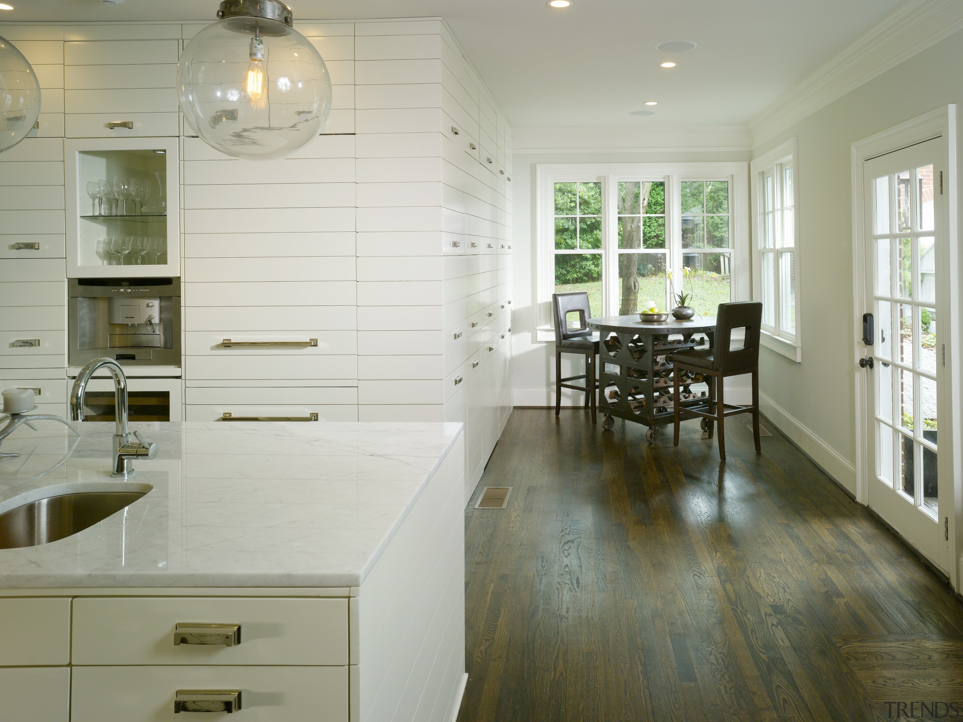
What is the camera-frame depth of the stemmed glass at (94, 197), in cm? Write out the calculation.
Opposite edges: (92, 181), (92, 215)
Physical size parallel to the image plane ≈ 17.0 cm
Apparent size = 215 - 181 = 34 px
Focal length ≈ 760 px
Distance = focal length × physical size / apparent size = 760 × 17.0 / 34 = 380.0 cm
